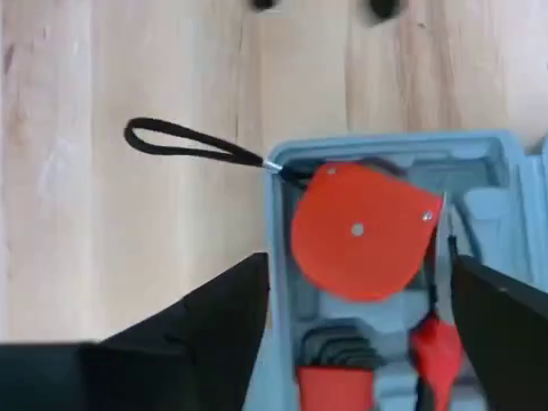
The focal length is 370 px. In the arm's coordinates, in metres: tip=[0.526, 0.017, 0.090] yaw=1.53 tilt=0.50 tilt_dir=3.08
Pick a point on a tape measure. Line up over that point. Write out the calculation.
Tape measure: pixel (361, 232)
Going straight down, the gripper lands at: (352, 270)
Gap right in the picture ≈ 0.004 m
Gap up in the picture ≈ 0.017 m
Picture right, in the arm's axes = (cos(yaw), sin(yaw)) = (cos(1.53), sin(1.53)) = (0.041, 0.999)
Picture up, in the arm's axes = (-sin(yaw), cos(yaw)) = (-0.999, 0.041)
Move = gap right × picture right + gap up × picture up = 0.004 × (0.041, 0.999) + 0.017 × (-0.999, 0.041) = (-0.017, 0.005) m
New position = tip + move = (0.526, 0.017) + (-0.017, 0.005) = (0.509, 0.022) m
Length of the move = √((-0.017)² + 0.005²) = 0.018 m
Lined up already (within 0.02 m)? 0.018 < 0.02, so yes
